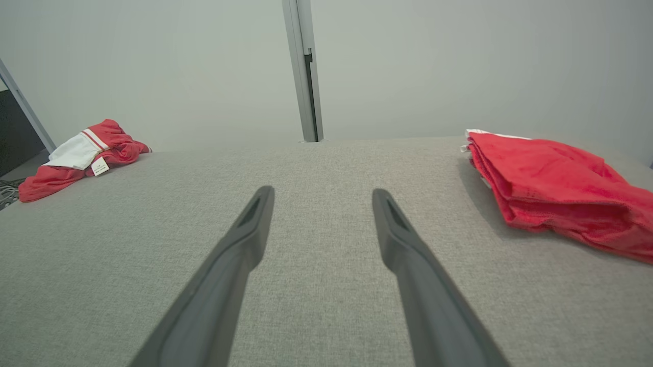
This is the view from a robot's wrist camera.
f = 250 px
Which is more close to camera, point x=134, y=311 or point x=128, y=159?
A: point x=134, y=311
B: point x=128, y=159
A
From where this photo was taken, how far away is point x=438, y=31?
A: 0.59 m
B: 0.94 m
A
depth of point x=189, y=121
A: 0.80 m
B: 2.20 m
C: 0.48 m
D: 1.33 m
A
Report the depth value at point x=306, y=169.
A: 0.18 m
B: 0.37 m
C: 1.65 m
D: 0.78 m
B
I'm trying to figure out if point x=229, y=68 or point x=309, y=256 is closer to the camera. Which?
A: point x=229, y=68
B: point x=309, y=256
B
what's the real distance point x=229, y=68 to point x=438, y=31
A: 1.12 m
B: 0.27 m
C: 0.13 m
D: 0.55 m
D
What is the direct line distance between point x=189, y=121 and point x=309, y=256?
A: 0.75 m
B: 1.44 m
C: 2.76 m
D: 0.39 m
A
